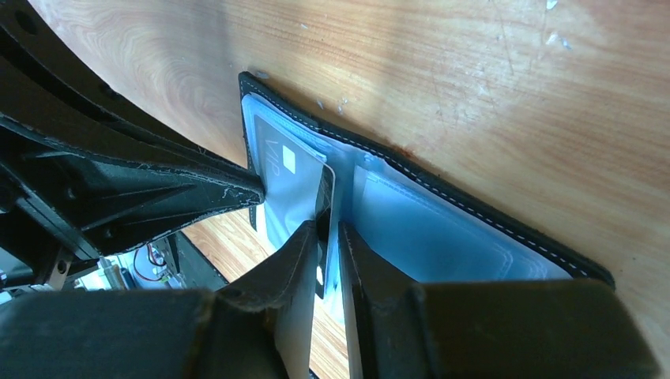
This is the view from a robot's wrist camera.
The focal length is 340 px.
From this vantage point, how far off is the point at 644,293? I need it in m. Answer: about 0.081 meters
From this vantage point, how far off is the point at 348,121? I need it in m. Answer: about 0.128 meters
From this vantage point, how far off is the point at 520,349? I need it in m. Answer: about 0.030 meters
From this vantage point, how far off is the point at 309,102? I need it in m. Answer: about 0.140 meters
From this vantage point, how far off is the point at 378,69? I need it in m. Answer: about 0.110 meters
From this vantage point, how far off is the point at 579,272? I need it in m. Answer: about 0.086 meters
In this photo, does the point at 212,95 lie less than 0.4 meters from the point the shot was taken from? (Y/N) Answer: Y
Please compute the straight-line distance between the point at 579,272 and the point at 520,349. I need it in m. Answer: about 0.073 meters
